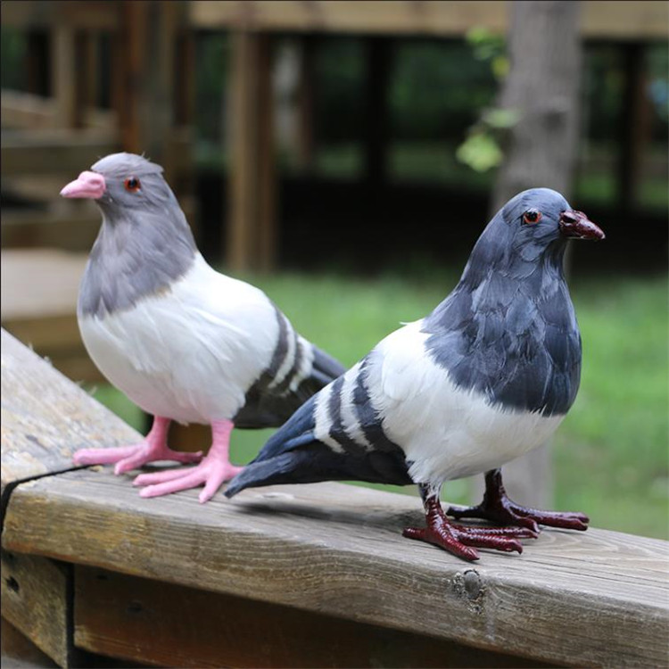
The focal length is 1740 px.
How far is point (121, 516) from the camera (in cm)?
118.3
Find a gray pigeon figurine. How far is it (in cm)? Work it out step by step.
Pixel: (455, 386)
Edge pixels: (230, 496), (597, 228)
Span in the image = sqrt((597 - 230)^2 + (496 - 228)^2) = 454 px
True span ≈ 27.7 cm
Depth = focal length * true span / span in the image = 1740 * 27.7 / 454 = 106.2 cm
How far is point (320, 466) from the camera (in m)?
1.112
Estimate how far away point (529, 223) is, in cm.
103.7
